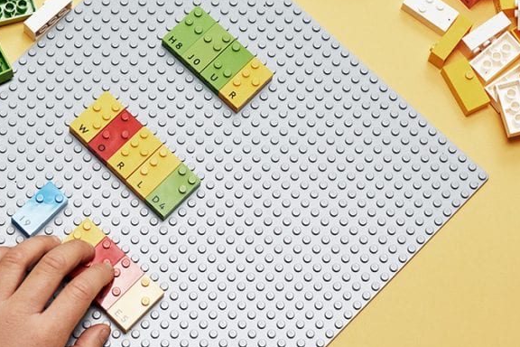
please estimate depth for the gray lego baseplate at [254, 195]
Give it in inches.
39.8 in.
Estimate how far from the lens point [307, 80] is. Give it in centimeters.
103.5 cm.
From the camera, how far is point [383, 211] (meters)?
1.008 m.
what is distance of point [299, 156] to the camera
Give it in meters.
1.018 m.
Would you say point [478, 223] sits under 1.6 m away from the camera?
Yes.
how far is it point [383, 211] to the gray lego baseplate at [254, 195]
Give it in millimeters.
79 mm.
